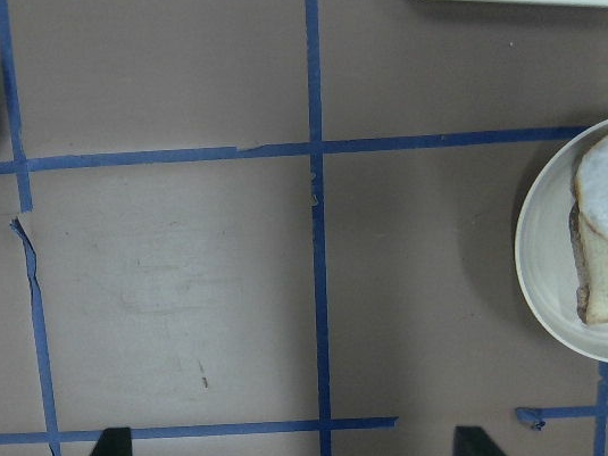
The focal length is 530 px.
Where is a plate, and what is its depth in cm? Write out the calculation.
Position in the image: (543, 248)
Endpoints: (561, 149), (561, 341)
Size in the image = 341 - 149 = 192 px
Actual size ≈ 15.1 cm
Distance from the camera = focal length × actual size / size in the image = 530 × 15.1 / 192 = 41.7 cm
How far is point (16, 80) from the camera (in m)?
0.42
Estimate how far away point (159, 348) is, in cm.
45.3
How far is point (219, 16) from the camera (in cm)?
40.9
